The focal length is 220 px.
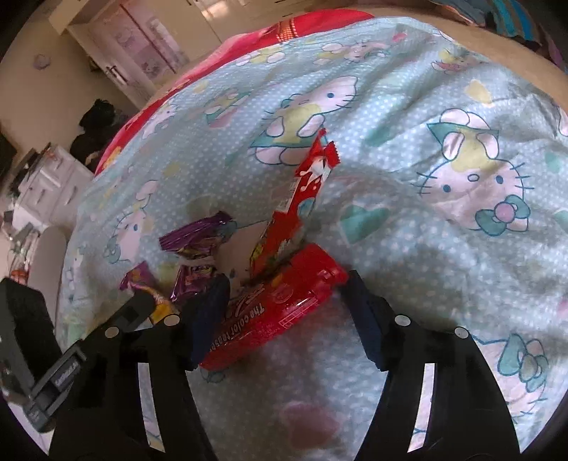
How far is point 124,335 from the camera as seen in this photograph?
62 millimetres

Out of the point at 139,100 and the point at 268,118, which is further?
the point at 139,100

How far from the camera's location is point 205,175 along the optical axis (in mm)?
191

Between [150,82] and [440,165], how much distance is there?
12.508ft

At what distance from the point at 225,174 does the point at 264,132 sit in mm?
53

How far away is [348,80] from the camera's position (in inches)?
7.22

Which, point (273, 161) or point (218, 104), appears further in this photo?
point (218, 104)

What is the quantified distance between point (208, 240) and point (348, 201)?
0.097 m

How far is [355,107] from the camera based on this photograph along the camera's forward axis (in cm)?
16.3

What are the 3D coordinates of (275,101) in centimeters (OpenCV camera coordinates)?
(-1.0, -13.7, 21.5)

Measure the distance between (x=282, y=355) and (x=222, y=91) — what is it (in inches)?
14.59

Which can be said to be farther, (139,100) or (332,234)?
(139,100)

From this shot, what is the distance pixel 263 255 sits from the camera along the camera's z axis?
0.430 feet

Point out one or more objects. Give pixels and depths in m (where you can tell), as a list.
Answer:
- long red wrapper (305, 198): 0.133 m
- white dresser (53, 177)
- flat red packet (277, 308): 0.095 m

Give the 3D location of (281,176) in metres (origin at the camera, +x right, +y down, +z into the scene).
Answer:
(-0.002, -0.039, 0.171)

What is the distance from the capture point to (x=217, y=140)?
196mm

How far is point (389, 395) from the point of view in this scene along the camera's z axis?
0.135 feet

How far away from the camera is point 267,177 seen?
176mm
